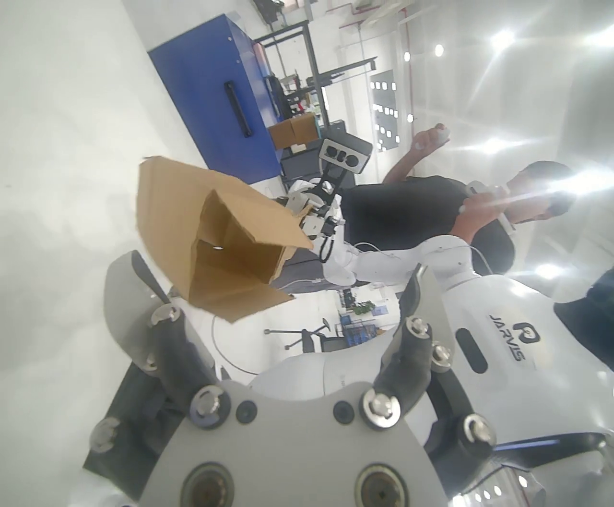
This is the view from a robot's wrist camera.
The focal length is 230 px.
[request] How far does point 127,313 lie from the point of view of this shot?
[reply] about 7.8 cm
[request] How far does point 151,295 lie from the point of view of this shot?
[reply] about 8.4 cm
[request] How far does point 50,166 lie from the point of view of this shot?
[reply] about 24.8 cm
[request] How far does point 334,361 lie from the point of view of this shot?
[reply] about 48.6 cm
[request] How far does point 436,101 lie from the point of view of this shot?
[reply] about 561.6 cm
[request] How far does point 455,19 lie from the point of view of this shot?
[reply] about 435.4 cm
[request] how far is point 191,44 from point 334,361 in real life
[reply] about 80.6 cm
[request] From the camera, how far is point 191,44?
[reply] about 51.9 cm
